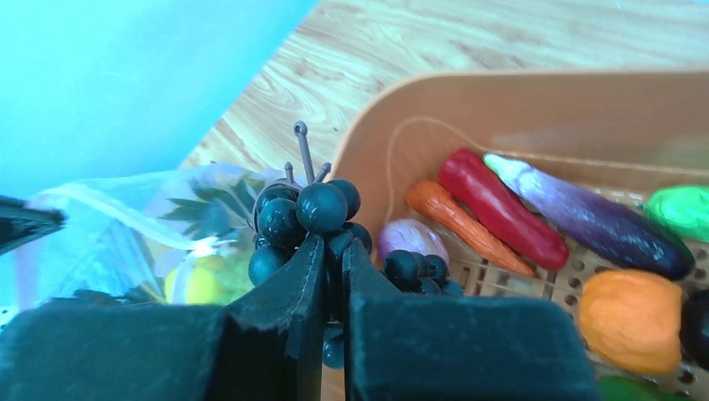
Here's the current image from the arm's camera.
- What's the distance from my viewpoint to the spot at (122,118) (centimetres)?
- 65.0 cm.
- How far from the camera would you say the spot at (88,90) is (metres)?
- 0.598 m.
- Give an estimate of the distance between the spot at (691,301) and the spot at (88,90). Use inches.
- 31.5 in.
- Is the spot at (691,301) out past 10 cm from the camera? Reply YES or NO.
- YES.
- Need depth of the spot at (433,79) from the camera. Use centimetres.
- 28.9 cm.
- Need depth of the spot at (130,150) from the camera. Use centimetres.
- 68.7 cm.
